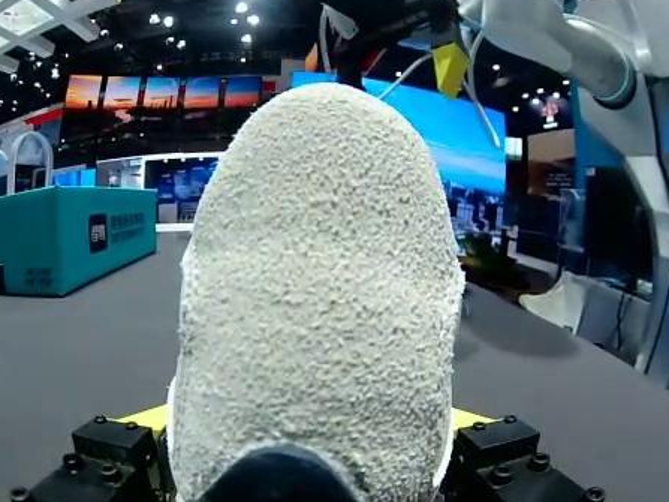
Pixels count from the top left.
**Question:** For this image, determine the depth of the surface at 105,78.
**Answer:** ~4.013 metres

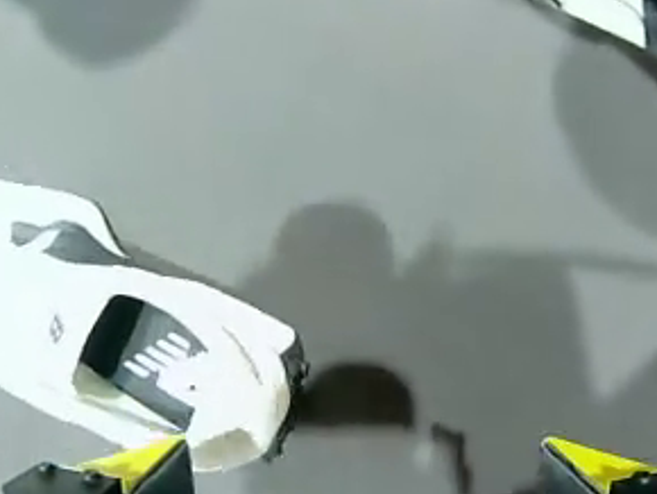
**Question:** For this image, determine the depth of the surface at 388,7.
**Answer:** ~0.314 metres

